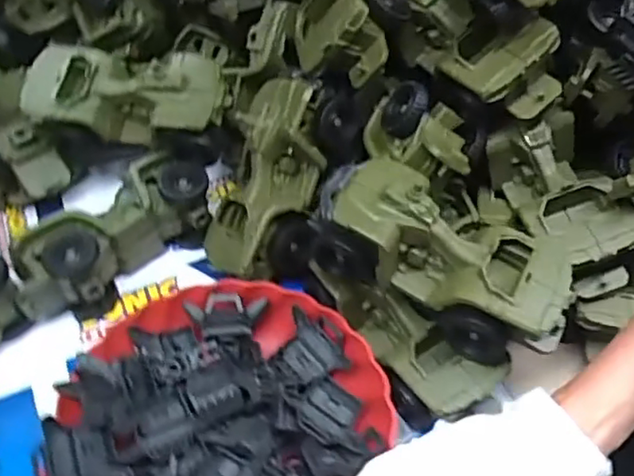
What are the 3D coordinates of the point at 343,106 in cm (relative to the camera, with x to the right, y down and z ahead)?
(2.3, -11.3, 54.4)

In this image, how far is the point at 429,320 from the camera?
490mm

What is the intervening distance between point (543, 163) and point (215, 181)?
1.068 ft

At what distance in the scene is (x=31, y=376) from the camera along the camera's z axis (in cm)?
52.7

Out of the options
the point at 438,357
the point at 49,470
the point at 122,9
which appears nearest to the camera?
the point at 49,470

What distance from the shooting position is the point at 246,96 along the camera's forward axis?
0.614m

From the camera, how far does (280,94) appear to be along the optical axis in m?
0.536

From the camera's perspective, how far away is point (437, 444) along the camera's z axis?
368 mm

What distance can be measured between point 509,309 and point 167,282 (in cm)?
31.3

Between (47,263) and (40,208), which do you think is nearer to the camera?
(47,263)

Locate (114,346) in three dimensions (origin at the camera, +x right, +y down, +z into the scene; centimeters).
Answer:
(-16.1, 8.6, 50.3)

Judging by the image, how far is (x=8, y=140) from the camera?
0.581 metres

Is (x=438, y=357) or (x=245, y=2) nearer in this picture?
(x=438, y=357)

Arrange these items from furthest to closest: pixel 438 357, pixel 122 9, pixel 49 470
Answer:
pixel 122 9 > pixel 438 357 > pixel 49 470

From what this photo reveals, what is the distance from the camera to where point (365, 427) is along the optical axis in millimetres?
488

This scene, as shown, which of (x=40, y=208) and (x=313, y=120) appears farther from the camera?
(x=40, y=208)

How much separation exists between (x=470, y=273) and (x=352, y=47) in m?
0.202

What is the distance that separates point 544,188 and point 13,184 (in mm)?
483

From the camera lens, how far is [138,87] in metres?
0.543

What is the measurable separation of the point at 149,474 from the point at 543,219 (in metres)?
0.359

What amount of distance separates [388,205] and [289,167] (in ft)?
0.427

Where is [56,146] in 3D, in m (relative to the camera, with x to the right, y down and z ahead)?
(-0.250, -0.088, 0.609)

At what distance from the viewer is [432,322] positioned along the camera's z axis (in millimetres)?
476
